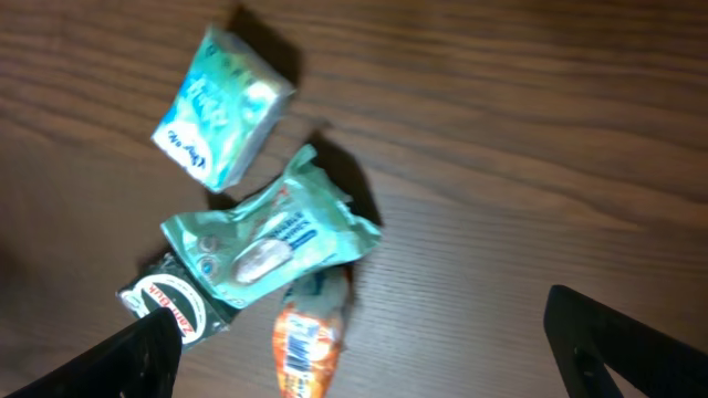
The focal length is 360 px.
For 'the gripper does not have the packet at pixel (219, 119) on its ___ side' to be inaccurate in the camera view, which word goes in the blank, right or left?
Left
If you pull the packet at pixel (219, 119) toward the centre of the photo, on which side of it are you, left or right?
Right
